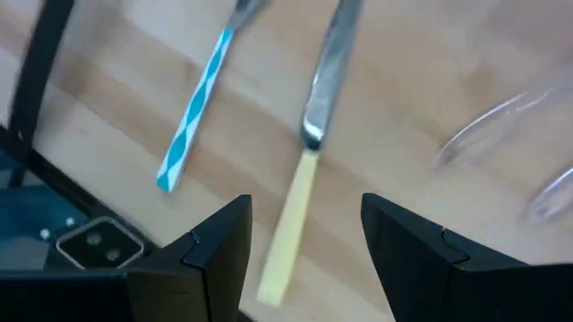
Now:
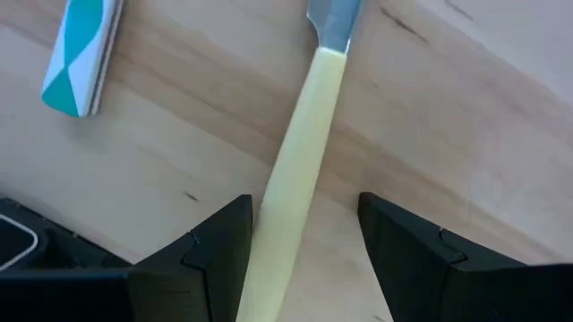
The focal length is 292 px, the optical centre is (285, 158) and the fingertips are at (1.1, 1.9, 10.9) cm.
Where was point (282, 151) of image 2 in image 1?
[282, 216]
